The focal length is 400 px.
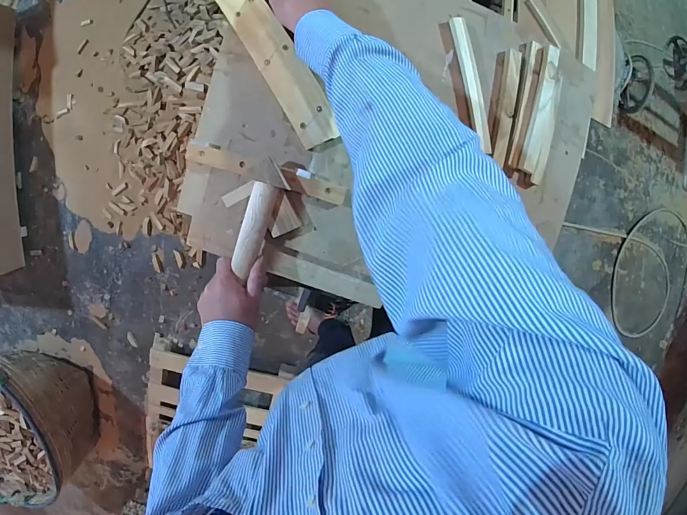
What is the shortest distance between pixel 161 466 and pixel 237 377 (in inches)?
6.52

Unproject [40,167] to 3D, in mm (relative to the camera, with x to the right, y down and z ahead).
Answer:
(-1330, -426, 1350)

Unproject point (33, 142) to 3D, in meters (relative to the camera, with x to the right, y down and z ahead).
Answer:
(-1.362, -0.547, 1.317)

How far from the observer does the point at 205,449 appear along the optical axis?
40.7 cm

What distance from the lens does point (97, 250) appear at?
4.714ft

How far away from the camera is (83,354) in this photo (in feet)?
5.036

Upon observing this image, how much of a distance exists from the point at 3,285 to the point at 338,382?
2009 millimetres

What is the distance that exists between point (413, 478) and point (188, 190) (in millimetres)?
526

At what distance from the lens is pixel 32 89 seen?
1.253 metres

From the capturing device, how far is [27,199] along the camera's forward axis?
1373mm

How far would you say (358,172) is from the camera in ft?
1.206

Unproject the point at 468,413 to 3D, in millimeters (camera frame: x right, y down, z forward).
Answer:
(82, 94, 224)

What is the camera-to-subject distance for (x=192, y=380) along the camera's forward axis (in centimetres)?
49.6

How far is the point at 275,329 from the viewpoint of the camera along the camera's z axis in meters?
1.539

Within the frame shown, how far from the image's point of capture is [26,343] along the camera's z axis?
4.902 feet

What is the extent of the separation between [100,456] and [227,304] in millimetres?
1951
